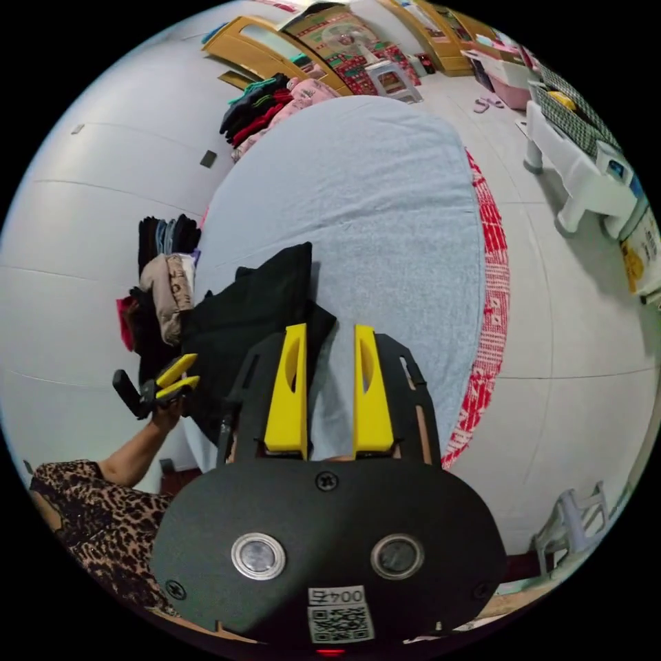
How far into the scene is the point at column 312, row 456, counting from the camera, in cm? 21.9
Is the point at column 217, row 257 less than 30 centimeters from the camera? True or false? False
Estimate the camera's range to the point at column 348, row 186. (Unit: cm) 22.1
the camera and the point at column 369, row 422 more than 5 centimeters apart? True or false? True
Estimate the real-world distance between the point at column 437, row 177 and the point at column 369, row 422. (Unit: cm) 24.1
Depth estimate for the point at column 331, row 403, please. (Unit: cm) 21.3
